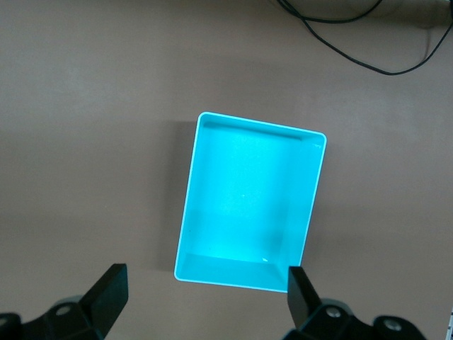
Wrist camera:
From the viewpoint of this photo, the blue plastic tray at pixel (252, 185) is sixty-one centimetres away.
